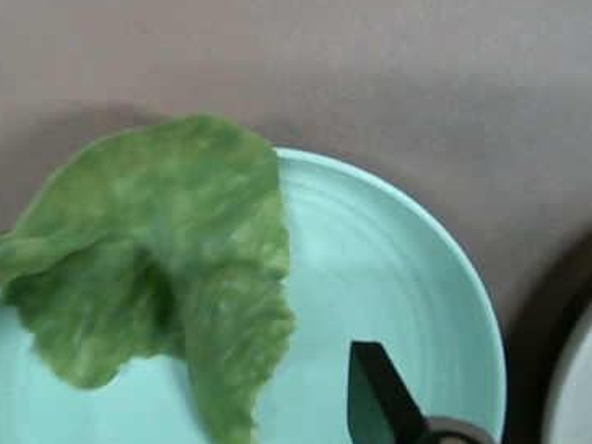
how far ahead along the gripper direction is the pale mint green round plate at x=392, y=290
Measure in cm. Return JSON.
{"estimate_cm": 7.8}

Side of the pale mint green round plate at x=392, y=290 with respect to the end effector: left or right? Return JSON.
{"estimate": "right"}

